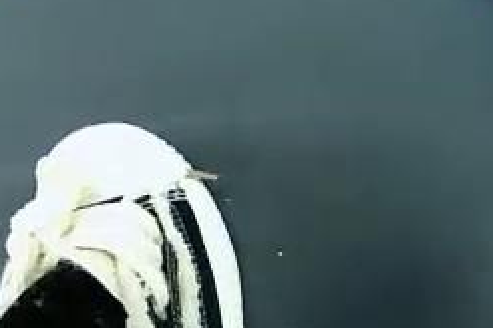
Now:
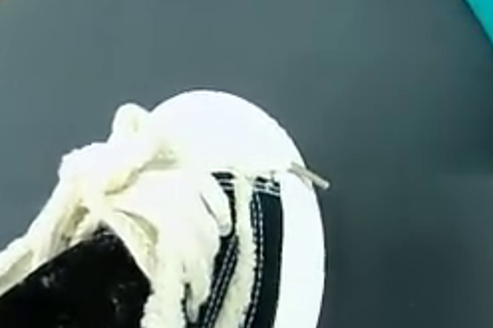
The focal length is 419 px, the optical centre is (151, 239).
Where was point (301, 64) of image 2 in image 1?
[341, 22]
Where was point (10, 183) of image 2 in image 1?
[24, 142]
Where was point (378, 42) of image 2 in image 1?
[413, 6]
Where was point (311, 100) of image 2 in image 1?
[356, 53]
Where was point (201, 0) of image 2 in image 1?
out of view
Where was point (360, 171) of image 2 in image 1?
[415, 119]
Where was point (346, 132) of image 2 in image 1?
[396, 83]
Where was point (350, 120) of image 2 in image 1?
[398, 72]
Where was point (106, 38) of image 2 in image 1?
[131, 0]
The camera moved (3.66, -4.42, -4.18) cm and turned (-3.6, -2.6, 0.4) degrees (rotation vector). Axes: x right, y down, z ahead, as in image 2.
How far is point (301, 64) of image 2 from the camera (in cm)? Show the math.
In image 1: (341, 22)
Lens distortion: too large to triangulate
Estimated depth ≈ 27.3 cm
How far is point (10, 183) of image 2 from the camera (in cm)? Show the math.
In image 1: (24, 142)
Lens distortion: too large to triangulate
Estimated depth ≈ 34.0 cm
